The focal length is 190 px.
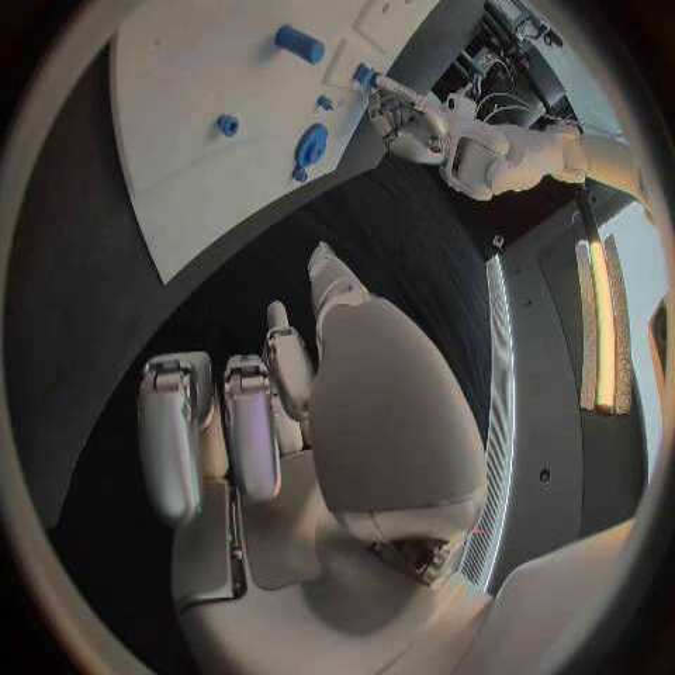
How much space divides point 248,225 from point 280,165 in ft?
0.305

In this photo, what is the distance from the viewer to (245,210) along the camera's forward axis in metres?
0.231

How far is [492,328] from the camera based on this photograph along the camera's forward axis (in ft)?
5.399

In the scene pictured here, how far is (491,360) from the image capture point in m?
1.475

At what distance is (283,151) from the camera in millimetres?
203

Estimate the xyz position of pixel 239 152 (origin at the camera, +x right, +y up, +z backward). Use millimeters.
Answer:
(-96, 153, -148)

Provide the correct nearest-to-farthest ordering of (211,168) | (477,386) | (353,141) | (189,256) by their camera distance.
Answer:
(211,168), (189,256), (353,141), (477,386)

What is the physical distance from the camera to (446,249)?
1.417 m

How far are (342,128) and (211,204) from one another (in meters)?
0.260

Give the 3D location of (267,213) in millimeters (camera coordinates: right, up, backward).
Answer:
(-111, 171, -293)

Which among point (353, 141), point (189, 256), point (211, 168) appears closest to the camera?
point (211, 168)

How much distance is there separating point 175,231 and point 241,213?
0.105 meters

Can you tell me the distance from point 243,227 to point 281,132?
0.130 metres

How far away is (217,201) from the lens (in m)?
0.172

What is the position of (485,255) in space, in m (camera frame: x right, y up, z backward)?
(2.295, 0.962, -2.178)

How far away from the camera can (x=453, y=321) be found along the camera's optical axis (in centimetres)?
118.5

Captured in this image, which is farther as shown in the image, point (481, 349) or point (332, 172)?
point (481, 349)

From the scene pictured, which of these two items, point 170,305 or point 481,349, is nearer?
point 170,305

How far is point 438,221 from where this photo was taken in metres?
1.488

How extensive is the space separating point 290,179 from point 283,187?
17 millimetres

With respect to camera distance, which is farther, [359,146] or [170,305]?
[359,146]

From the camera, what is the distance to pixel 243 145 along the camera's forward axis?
5.72 inches

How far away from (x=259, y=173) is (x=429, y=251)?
134.6 centimetres
